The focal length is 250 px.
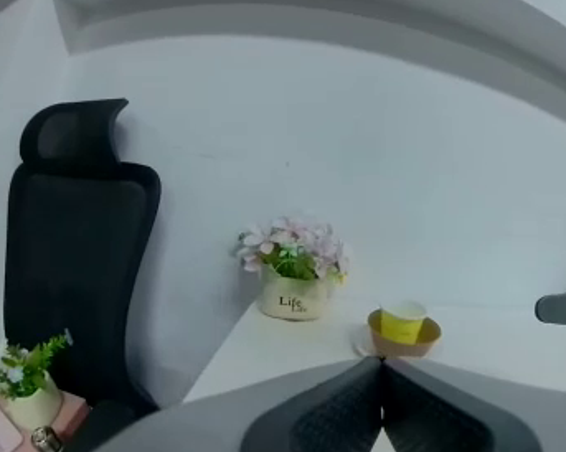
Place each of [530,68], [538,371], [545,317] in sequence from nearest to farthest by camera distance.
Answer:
[545,317] < [538,371] < [530,68]

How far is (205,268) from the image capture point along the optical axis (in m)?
0.590

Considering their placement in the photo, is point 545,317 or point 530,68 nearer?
point 545,317

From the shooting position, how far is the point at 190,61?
0.546 m

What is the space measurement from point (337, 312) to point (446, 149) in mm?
430

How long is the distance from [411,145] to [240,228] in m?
0.411

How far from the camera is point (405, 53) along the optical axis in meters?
0.448

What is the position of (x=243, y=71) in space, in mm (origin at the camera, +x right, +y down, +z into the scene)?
(-104, -331, 525)

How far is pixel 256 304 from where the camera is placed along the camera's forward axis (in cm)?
50.5

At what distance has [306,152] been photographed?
0.520m

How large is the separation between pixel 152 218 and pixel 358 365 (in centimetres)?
50.8

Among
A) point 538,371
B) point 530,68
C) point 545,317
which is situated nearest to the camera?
point 545,317

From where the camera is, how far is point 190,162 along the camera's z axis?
57.2 centimetres

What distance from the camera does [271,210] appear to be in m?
0.546

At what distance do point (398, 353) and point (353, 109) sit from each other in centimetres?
47.3

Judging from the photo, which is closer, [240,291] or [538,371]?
[538,371]

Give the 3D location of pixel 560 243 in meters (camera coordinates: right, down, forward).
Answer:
(0.747, 0.041, 0.402)

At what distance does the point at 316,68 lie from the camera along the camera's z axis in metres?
0.493

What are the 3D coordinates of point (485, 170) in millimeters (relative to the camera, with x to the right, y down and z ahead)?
(453, -140, 438)

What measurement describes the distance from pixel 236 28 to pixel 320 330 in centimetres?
65.9

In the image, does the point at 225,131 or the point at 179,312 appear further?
the point at 179,312

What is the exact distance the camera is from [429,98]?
17.68 inches

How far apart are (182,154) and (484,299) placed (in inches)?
31.82
